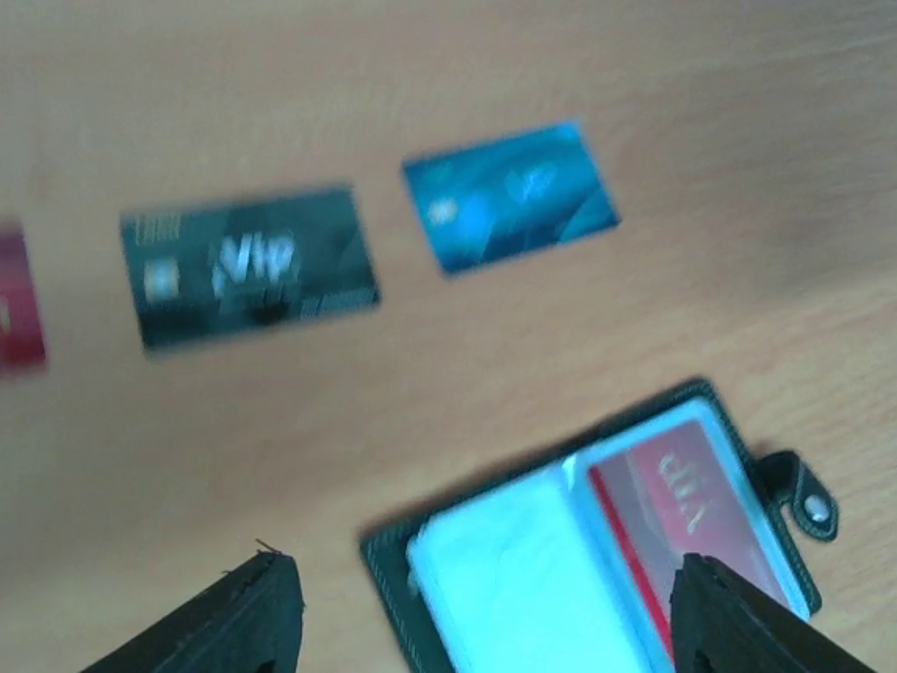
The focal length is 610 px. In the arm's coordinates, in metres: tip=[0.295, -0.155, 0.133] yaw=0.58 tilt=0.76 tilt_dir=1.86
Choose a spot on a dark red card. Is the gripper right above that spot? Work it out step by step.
Dark red card: pixel (14, 343)
Spot straight below the gripper: (391, 561)
Error right in the picture ≈ -0.128 m
Error up in the picture ≈ 0.068 m
Picture right, in the arm's axes = (cos(yaw), sin(yaw)) = (cos(0.58), sin(0.58)) = (0.836, 0.548)
Picture up, in the arm's axes = (-sin(yaw), cos(yaw)) = (-0.548, 0.836)
Move = error right · picture right + error up · picture up = -0.128 · (0.836, 0.548) + 0.068 · (-0.548, 0.836) = (-0.144, -0.013) m
Goal = tip + move = (0.295, -0.155) + (-0.144, -0.013) = (0.151, -0.168) m
Distance to move = √((-0.144)² + (-0.013)²) = 0.145 m
Lined up (within 0.02 m)? 0.145 ≥ 0.02, so no
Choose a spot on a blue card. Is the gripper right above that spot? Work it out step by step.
Blue card: pixel (503, 199)
Spot straight below the gripper: (391, 561)
Error right in the picture ≈ 0.039 m
Error up in the picture ≈ 0.145 m
Picture right, in the arm's axes = (cos(yaw), sin(yaw)) = (cos(0.58), sin(0.58)) = (0.836, 0.548)
Picture up, in the arm's axes = (-sin(yaw), cos(yaw)) = (-0.548, 0.836)
Move = error right · picture right + error up · picture up = 0.039 · (0.836, 0.548) + 0.145 · (-0.548, 0.836) = (-0.047, 0.143) m
Goal = tip + move = (0.295, -0.155) + (-0.047, 0.143) = (0.248, -0.012) m
Distance to move = √((-0.047)² + 0.143²) = 0.151 m
Lined up (within 0.02 m)? 0.151 ≥ 0.02, so no
